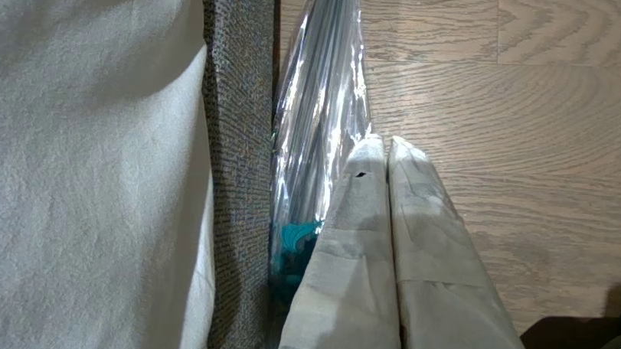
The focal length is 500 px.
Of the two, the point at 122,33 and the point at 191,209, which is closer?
the point at 122,33

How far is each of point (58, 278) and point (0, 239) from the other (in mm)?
22

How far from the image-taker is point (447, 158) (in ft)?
1.94

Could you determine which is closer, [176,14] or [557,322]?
[176,14]

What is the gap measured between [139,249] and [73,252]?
0.03 metres

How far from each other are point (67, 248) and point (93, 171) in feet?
0.10

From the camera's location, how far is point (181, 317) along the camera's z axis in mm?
222

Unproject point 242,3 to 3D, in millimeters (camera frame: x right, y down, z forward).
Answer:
(-47, -119, 348)

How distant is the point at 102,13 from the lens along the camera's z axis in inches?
6.62

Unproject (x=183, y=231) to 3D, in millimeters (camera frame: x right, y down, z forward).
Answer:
(-56, 26, 223)

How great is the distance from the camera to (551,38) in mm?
583

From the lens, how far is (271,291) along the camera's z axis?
0.50 metres

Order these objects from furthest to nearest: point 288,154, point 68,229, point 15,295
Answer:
point 288,154, point 68,229, point 15,295

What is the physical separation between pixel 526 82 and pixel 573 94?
5.8 cm

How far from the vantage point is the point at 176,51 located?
23.3 cm

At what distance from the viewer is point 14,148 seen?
130 mm

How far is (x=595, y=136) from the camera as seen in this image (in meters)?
0.58

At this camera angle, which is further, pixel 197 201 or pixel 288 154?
pixel 288 154

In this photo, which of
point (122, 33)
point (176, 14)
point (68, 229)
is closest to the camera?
point (68, 229)

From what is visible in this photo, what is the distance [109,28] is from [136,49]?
0.02 metres

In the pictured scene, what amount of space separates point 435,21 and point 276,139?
0.802ft

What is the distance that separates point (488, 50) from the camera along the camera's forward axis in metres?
0.59

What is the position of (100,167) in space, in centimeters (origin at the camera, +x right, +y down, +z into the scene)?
(-6.9, -0.2, 16.6)
